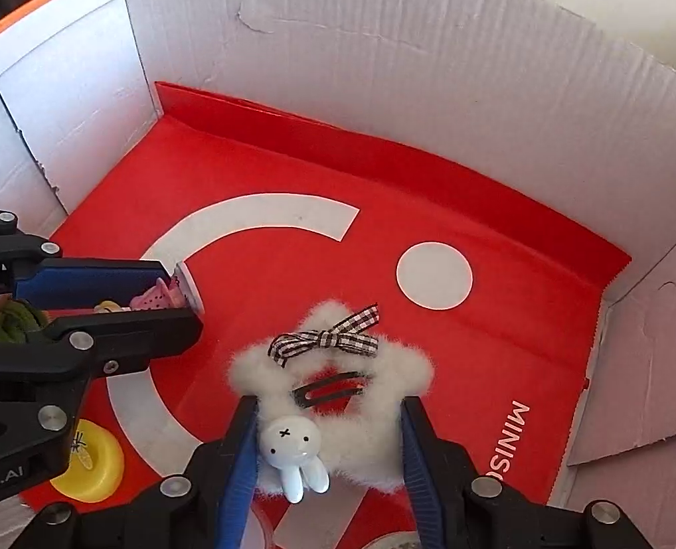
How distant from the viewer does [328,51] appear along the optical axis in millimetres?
151

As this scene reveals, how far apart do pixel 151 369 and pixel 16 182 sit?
11.6cm

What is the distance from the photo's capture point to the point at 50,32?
125 mm

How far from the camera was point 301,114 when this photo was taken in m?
0.182

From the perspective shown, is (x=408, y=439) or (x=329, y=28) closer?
(x=408, y=439)

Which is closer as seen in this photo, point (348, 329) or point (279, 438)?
point (279, 438)

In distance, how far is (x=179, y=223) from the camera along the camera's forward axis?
0.180m

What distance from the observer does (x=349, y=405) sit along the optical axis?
0.367 feet

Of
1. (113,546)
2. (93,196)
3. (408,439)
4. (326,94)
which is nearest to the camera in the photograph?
(113,546)

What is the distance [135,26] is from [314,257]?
158 millimetres

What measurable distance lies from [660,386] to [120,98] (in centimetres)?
27.3

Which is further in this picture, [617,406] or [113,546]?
[617,406]

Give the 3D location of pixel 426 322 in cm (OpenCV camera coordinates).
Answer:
(3.5, 1.8, 15.6)

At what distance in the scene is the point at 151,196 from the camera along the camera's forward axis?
0.189 meters

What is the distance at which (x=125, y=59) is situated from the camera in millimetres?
177

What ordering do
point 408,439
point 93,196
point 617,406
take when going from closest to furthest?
point 408,439, point 617,406, point 93,196

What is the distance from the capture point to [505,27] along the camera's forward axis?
0.365ft

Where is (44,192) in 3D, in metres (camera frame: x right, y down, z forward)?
(-0.149, -0.045, 0.168)

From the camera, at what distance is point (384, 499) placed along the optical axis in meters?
0.120

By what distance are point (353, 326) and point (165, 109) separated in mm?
178

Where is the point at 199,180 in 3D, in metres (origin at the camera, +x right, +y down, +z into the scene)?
(-0.069, -0.048, 0.194)

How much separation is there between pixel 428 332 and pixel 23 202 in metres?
0.199

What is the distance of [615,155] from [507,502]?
12.2cm
